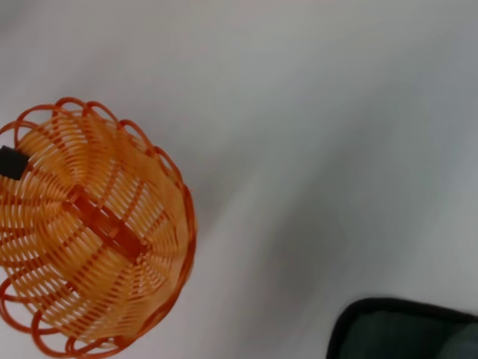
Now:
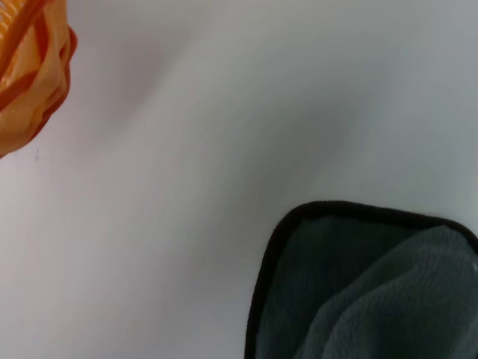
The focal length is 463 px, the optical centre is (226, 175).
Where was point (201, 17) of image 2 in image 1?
[266, 156]
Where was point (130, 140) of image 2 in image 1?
[217, 252]
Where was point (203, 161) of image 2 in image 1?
[274, 268]
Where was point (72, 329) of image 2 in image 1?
out of view
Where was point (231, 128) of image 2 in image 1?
[295, 241]
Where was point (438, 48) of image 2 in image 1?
[455, 175]
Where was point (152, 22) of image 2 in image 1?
[230, 162]
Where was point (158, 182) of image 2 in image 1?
[240, 285]
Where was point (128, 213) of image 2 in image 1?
[219, 310]
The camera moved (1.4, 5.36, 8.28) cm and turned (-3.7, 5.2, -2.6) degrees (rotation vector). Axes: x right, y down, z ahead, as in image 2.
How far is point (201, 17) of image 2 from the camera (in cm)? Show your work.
Match in image 1: (266, 156)
Lens distortion: small
Corrected for the turn = (266, 156) rotated by (3.7, -5.2, 2.6) degrees = (225, 127)
Shift in y = 127 − 17 = 110 px
Pixels from centre = 127 − 175 = -48 px
Depth = (focal length × move down − pixels from centre × move ahead) / shift = (463 × 5.36 − (-48) × 8.28) / 110 = (2481.68 − (-397.44)) / 110 = 2879.12 / 110 = 26.2 cm
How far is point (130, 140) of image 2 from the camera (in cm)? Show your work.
Match in image 1: (217, 252)
Lens distortion: small
Corrected for the turn = (217, 252) rotated by (3.7, -5.2, 2.6) degrees = (172, 220)
Shift in y = 220 − 140 = 80 px
Pixels from centre = 220 − 175 = 45 px
Depth = (focal length × move down − pixels from centre × move ahead) / shift = (463 × 5.36 − 45 × 8.28) / 80 = (2481.68 − 372.6) / 80 = 2109.08 / 80 = 26.4 cm
